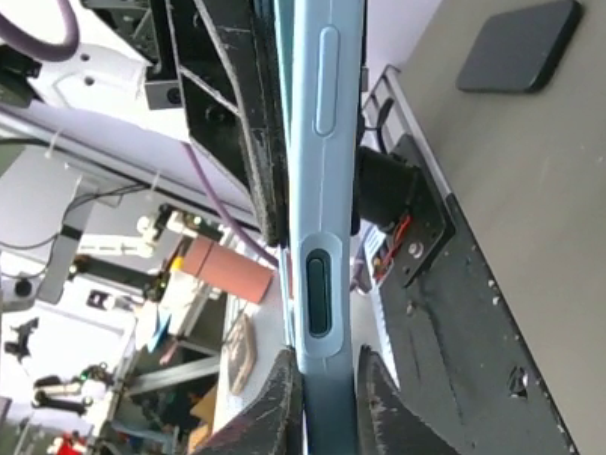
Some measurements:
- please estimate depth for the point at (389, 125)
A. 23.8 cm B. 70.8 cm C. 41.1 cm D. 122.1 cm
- B.
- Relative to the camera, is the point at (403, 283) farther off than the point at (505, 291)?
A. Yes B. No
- A.
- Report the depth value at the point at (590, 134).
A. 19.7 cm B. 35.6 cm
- B.
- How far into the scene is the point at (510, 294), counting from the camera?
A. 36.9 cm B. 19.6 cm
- A.
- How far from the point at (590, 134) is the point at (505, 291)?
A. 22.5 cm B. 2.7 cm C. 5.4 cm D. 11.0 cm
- D.
